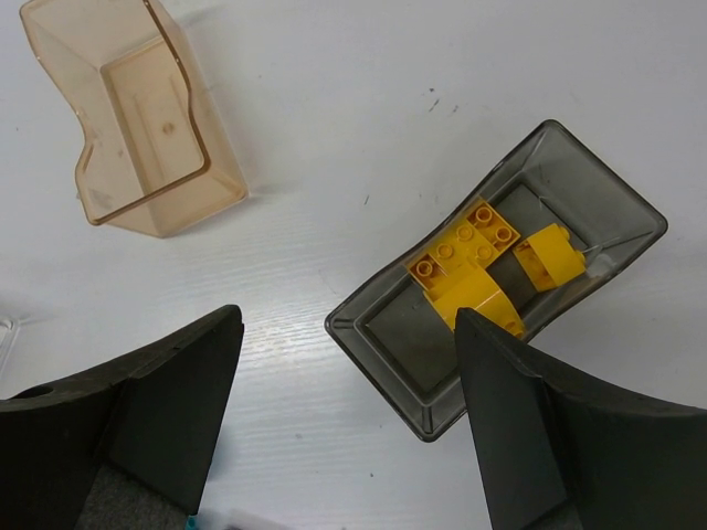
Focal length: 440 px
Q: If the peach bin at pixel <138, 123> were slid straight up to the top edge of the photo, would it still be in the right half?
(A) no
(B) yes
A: (A) no
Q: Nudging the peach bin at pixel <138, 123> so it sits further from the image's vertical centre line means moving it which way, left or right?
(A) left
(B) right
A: (A) left
